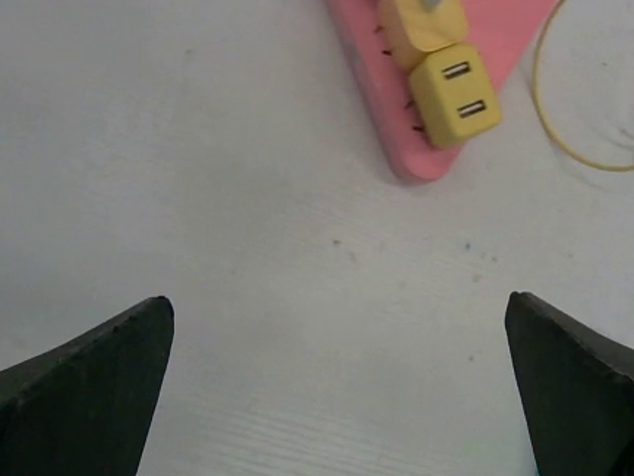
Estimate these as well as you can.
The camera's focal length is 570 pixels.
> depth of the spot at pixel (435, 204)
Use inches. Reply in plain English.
The z-distance from the camera to the spot at pixel (435, 204) is 12.6 inches.
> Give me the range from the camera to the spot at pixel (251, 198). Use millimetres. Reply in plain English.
Seen from the camera, the spot at pixel (251, 198) lies at a depth of 298 millimetres.
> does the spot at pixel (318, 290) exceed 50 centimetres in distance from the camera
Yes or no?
no
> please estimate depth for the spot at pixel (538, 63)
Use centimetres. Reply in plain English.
The camera sees the spot at pixel (538, 63) at a depth of 33.8 centimetres.
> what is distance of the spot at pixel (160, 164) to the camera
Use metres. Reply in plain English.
From the viewpoint of this photo, the spot at pixel (160, 164) is 0.290 metres away.
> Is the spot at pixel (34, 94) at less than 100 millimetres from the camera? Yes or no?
no
